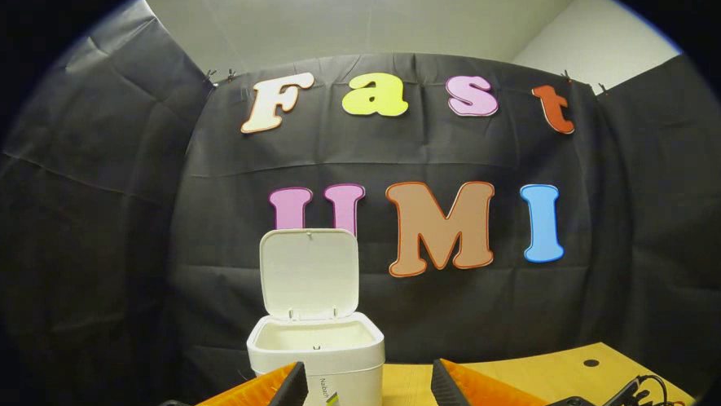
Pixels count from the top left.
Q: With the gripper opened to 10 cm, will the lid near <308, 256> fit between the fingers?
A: No
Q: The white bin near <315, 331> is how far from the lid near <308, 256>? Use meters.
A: 0.169 m
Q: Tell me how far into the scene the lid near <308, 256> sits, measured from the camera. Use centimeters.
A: 46.5 cm
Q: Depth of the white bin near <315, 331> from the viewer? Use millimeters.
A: 469 mm
